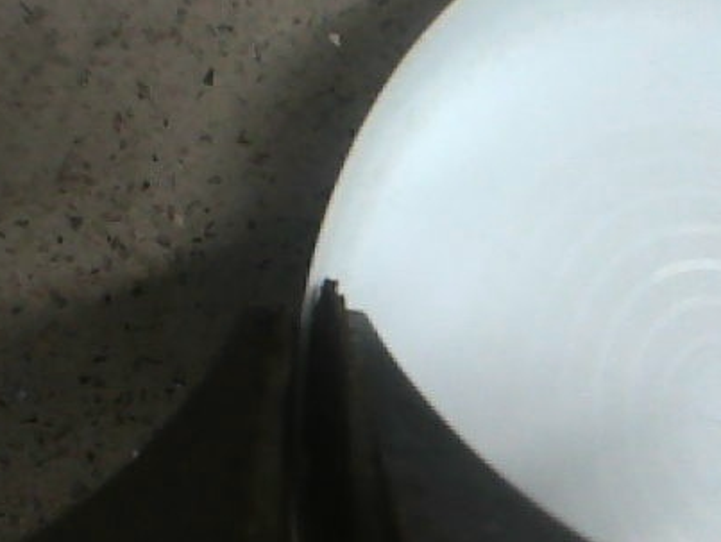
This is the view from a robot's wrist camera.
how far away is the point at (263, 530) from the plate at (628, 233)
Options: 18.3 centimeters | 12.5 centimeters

12.5 centimeters

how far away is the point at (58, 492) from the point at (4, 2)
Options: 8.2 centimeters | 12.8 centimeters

8.2 centimeters

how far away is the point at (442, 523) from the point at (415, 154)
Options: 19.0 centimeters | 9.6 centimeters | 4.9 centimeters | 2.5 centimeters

9.6 centimeters

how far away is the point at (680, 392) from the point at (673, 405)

0.3 centimeters

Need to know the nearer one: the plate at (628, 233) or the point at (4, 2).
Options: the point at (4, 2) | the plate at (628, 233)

the point at (4, 2)

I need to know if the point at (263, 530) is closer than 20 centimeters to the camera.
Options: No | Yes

Yes

